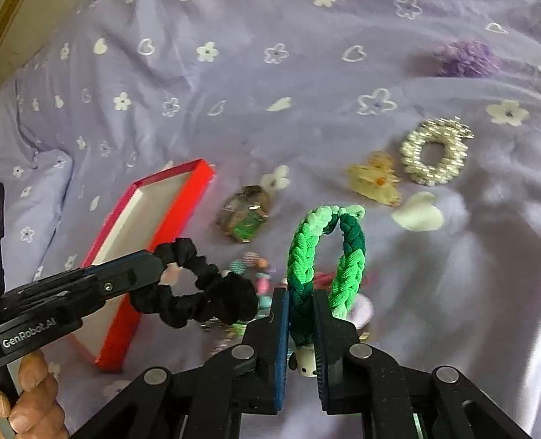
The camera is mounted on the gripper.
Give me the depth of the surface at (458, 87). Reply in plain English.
It's roughly 231 mm from the lens.

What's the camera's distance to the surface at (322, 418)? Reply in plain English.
About 124 mm.

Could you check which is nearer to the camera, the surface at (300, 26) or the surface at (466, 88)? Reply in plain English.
The surface at (466, 88), I think.

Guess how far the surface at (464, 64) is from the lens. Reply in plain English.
About 226 mm.

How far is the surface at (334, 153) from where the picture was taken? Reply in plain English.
That's 264 mm.

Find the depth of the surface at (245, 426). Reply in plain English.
The surface at (245, 426) sits about 139 mm away.

